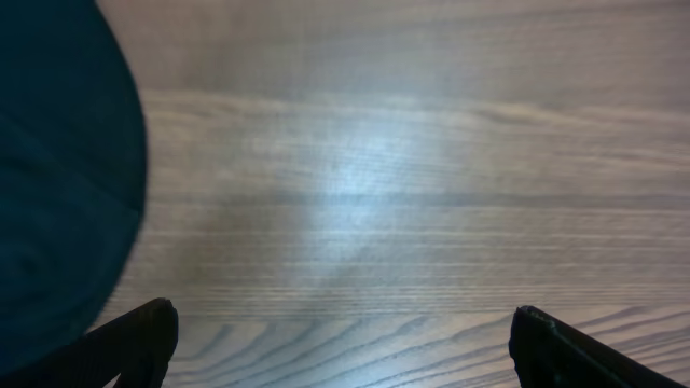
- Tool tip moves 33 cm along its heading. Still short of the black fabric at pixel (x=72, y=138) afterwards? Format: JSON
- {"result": false}
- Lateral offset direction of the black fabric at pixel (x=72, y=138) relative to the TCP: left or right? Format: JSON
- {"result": "left"}
